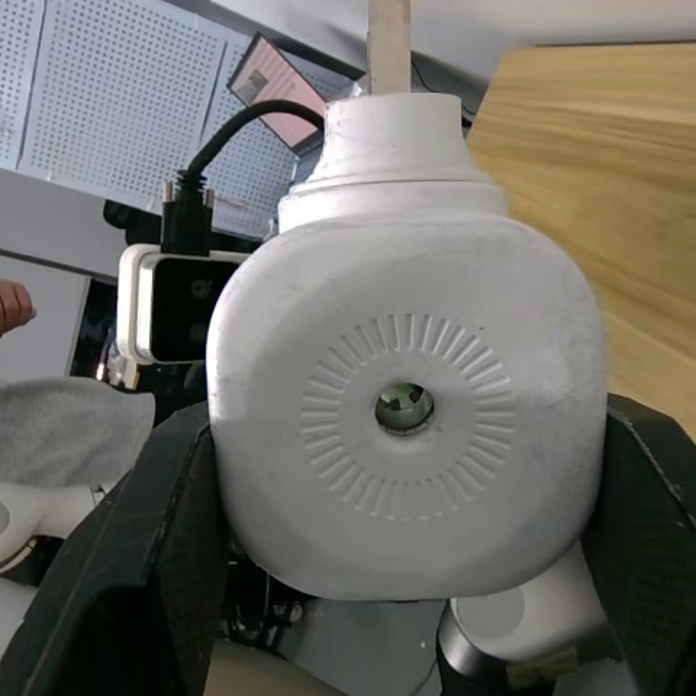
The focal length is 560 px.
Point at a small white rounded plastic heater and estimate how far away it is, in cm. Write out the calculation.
Position in the image: (409, 370)
Endpoints: (393, 94), (418, 597)
Apparent size = √((418 - 393)² + (597 - 94)²) = 504 px
True size ≈ 7.4 cm
Depth = focal length · true size / apparent size = 560 · 7.4 / 504 = 8.2 cm
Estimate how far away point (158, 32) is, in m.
1.082
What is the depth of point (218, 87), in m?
1.153
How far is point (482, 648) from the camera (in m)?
0.342
